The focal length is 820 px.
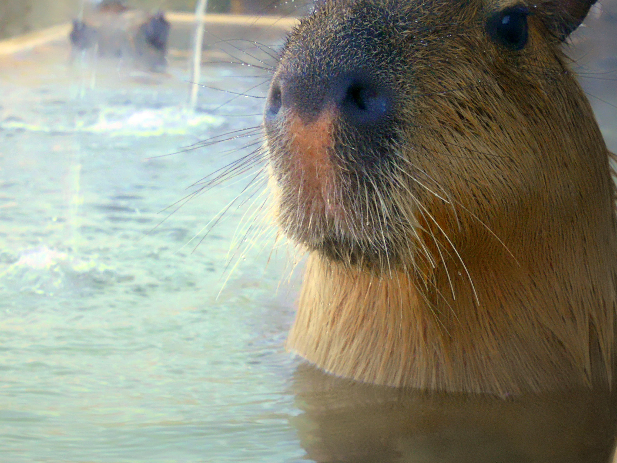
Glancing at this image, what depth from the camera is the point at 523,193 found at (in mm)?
1565

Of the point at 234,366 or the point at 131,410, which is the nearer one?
the point at 131,410

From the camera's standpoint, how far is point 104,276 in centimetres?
250

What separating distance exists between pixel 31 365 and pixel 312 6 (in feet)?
3.27

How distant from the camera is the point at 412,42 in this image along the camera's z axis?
144cm

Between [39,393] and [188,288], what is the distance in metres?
0.81

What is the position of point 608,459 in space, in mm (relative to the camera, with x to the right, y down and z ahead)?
(462, 350, 1269)

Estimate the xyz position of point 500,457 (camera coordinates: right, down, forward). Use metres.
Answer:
(0.33, 0.38, 1.41)

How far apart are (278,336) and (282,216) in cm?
77

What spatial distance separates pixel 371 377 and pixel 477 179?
54 cm

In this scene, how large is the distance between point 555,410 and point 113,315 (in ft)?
3.80

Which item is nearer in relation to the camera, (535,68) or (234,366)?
(535,68)

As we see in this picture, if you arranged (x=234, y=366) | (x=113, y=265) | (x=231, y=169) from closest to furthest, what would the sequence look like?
(x=231, y=169) < (x=234, y=366) < (x=113, y=265)

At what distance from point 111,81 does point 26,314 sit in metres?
4.32

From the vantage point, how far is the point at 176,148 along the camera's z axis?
425 cm

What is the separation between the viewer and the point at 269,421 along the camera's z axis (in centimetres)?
160

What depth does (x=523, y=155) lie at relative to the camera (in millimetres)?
1549

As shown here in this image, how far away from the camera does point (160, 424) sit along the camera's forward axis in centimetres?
154

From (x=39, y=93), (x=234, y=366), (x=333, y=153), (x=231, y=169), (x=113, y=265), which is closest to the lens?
(x=333, y=153)

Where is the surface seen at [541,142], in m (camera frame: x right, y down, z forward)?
(0.46, -0.17, 1.60)

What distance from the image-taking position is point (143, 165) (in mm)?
3906

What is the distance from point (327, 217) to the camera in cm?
140

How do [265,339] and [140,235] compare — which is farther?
[140,235]
